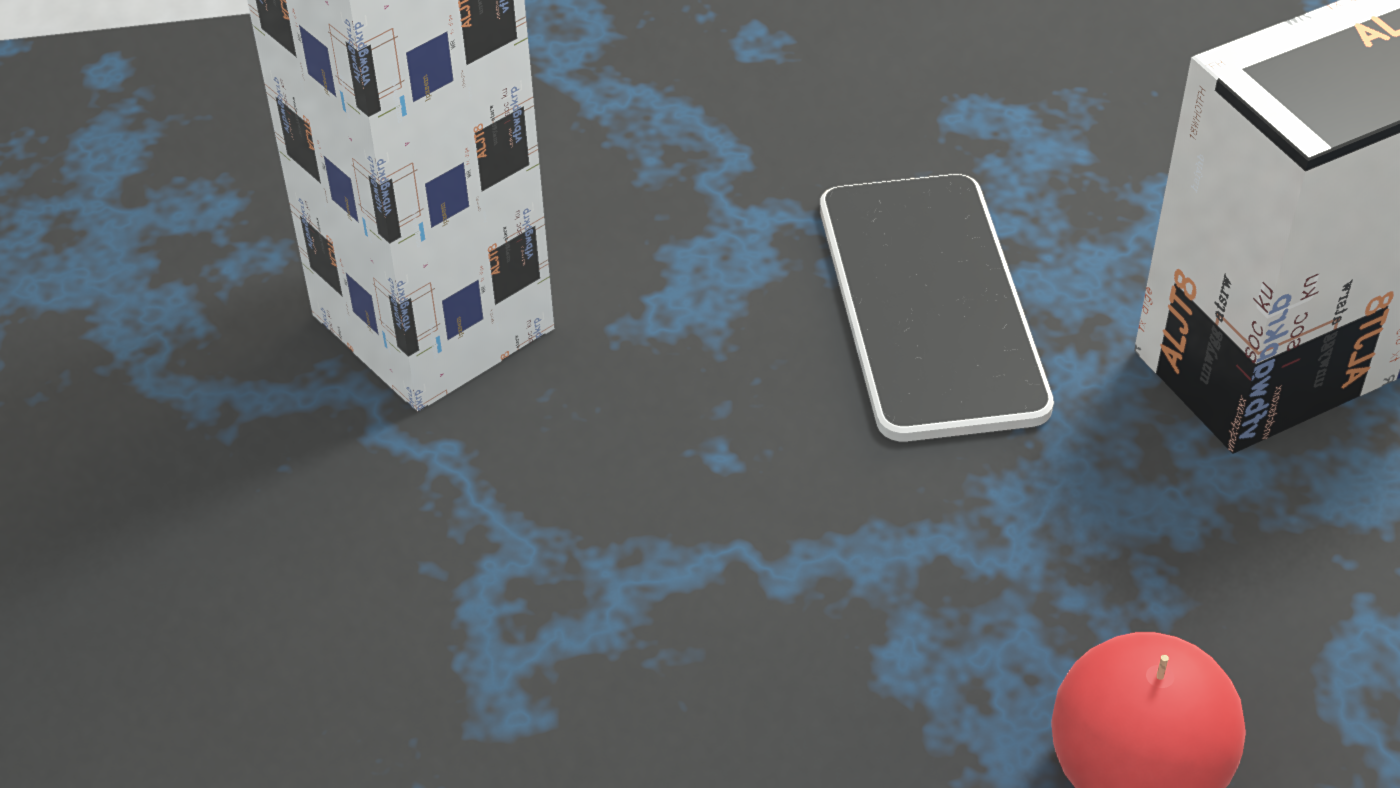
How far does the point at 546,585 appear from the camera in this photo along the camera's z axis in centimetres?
78.8

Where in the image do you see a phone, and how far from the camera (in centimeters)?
[933,309], 87.2 centimeters

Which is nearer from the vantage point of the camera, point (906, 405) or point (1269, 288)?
point (1269, 288)

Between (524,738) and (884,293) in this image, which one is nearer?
(524,738)

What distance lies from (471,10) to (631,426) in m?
0.185

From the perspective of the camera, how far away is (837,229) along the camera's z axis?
905 mm

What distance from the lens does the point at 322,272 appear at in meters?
0.850

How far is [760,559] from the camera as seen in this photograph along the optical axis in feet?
2.608

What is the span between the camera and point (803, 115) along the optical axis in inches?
38.17

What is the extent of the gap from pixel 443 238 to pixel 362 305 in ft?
0.183

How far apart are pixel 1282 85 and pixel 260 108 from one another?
0.470 meters

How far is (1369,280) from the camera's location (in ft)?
2.588

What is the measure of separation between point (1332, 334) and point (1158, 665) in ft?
0.597

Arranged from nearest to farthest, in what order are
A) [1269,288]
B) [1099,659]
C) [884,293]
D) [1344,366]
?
[1099,659]
[1269,288]
[1344,366]
[884,293]

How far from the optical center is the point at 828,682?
757 millimetres

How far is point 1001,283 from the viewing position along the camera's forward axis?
88.1 centimetres

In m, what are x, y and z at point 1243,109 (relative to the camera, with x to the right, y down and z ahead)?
(0.189, -0.099, 0.738)

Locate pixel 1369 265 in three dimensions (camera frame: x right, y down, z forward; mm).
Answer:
(246, -47, 782)
